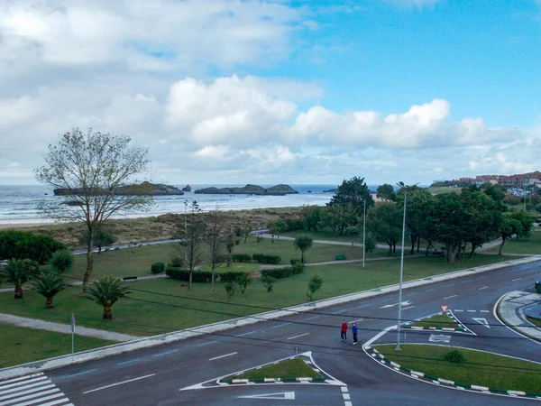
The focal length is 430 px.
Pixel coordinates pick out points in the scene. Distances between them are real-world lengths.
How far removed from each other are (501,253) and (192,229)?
4363 centimetres

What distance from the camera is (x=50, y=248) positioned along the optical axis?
148 feet

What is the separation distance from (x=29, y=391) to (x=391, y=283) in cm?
3122

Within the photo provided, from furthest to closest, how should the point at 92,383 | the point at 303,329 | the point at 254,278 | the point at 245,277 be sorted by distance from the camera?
the point at 254,278
the point at 245,277
the point at 303,329
the point at 92,383

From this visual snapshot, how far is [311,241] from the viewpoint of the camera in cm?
5175

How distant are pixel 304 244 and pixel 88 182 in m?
24.8

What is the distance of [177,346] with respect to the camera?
78.9 ft

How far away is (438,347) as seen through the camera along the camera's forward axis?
931 inches

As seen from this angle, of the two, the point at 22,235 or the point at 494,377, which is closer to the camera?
the point at 494,377

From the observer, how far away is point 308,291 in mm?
37031

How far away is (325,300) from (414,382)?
1482 centimetres

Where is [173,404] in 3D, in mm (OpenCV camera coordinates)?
(-3799, 7898, 16844)

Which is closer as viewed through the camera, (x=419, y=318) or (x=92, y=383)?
(x=92, y=383)

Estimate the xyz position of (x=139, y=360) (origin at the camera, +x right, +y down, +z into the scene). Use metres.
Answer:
(-6.68, 8.01, 21.89)

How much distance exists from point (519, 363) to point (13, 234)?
45.6 m

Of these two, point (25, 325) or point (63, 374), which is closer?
point (63, 374)

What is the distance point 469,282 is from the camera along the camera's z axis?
1645 inches

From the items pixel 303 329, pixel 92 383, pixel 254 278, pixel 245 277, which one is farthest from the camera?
pixel 254 278

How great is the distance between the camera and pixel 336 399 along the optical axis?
57.0 ft

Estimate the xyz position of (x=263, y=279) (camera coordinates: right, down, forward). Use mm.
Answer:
(-657, 7401, 41750)

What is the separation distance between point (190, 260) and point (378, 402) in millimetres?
24442

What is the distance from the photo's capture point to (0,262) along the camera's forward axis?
156 ft

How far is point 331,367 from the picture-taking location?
2084 cm
